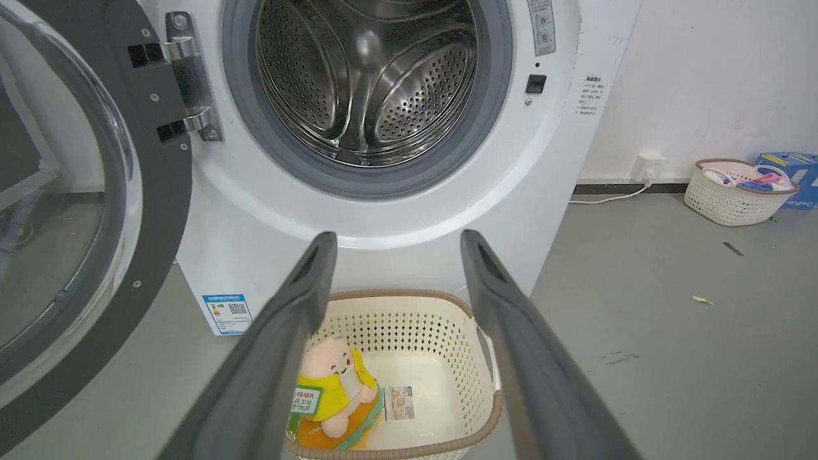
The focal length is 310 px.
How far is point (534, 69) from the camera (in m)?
0.378
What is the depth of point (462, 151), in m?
0.430
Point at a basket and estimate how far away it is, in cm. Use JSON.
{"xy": [410, 328], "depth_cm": 56.5}
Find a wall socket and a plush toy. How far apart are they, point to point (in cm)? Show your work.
Wall socket: pixel (648, 161), depth ≈ 103.2 cm
Plush toy: pixel (333, 371), depth ≈ 42.1 cm
Difference across the image ≈ 102.2 cm
Depth difference = 103.2 − 42.1 = 61.1 cm
Total distance = √(difference across the image² + depth difference²) = √(102.2² + 61.1²) = 119.1 cm
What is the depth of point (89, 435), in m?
0.462
